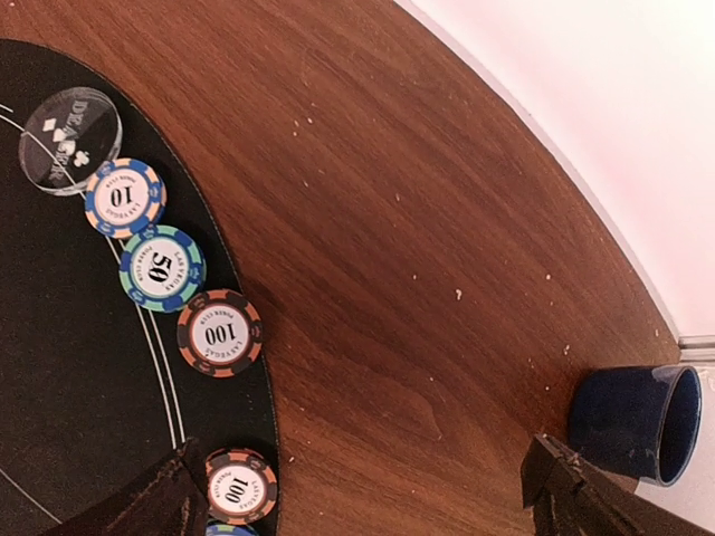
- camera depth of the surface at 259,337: 168 millimetres
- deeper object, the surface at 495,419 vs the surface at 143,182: The surface at 495,419
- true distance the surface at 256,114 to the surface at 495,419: 239 millimetres
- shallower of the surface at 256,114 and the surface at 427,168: The surface at 256,114
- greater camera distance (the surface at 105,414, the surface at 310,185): The surface at 310,185
